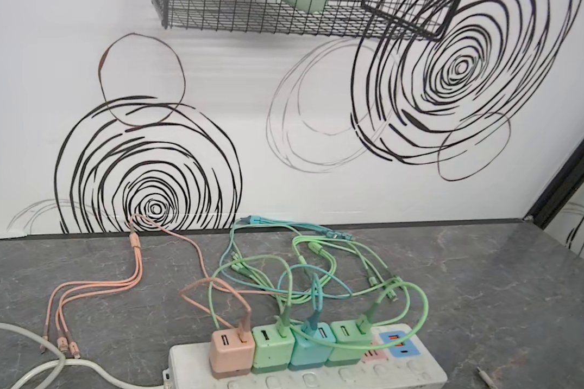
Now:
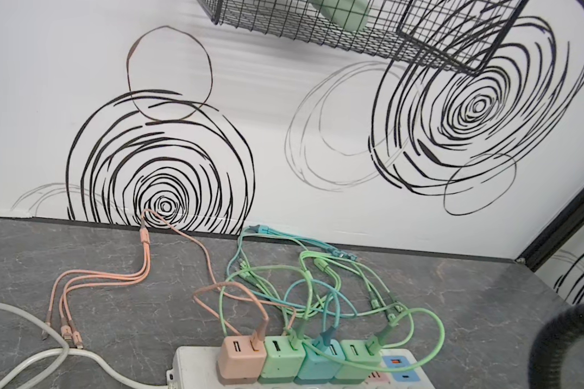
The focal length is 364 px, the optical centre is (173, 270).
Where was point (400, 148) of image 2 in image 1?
[385, 120]
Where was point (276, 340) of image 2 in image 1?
[265, 329]
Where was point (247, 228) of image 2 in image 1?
[239, 220]
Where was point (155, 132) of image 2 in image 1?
[135, 137]
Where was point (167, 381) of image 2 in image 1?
[163, 380]
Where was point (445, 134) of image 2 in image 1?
[429, 101]
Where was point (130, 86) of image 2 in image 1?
[105, 96]
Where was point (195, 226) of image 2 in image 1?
[187, 225]
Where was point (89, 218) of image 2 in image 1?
[82, 229]
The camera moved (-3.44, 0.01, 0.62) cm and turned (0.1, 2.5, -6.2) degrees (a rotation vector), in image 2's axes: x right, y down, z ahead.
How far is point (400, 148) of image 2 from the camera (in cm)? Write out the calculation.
In image 1: (385, 120)
Lens distortion: small, but non-square pixels can throw off triangulation
Depth ≈ 60.0 cm
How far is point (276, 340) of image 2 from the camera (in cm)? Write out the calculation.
In image 1: (265, 329)
Lens distortion: small
With the camera's turn undone = (265, 329) rotated by (-0.1, -2.5, 6.2) degrees = (241, 338)
Disparity in x = 241 - 276 = -35 px
Pixels from centre = 241 - 173 = 68 px
Depth = (focal length · move right - pixels from centre · move ahead) / disparity = (364 · (-3.44) - 68 · 0.62) / (-35) = (-1252.16 - 42.16) / (-35) = -1294.32 / (-35) = 37.0 cm
